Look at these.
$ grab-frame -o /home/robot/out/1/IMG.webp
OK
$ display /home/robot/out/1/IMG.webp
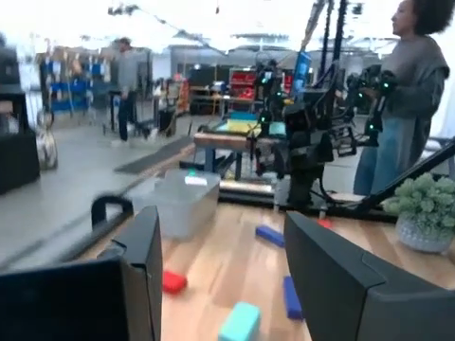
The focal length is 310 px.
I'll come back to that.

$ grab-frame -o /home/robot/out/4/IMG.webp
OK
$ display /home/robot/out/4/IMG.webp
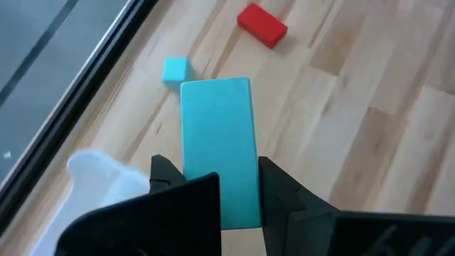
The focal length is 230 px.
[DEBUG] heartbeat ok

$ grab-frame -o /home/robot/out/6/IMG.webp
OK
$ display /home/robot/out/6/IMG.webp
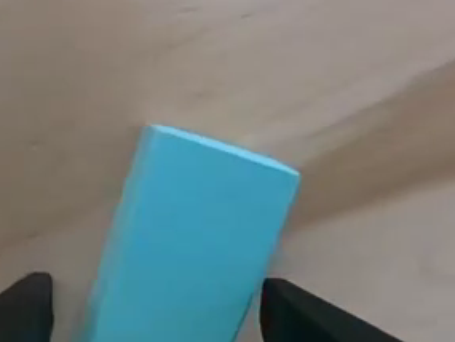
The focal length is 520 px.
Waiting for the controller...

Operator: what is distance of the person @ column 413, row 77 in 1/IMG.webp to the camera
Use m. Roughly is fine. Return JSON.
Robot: {"estimate_m": 1.6}
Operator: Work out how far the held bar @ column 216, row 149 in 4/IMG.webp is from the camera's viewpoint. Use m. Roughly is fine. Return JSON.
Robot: {"estimate_m": 0.1}
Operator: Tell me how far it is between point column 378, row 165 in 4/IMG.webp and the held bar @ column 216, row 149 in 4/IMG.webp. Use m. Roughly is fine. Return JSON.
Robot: {"estimate_m": 0.2}
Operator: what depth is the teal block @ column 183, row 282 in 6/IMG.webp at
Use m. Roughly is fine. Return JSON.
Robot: {"estimate_m": 0.1}
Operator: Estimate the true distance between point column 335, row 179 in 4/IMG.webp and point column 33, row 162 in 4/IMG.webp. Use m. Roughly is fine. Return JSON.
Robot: {"estimate_m": 0.4}
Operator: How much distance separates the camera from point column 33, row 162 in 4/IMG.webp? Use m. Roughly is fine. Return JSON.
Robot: {"estimate_m": 0.3}
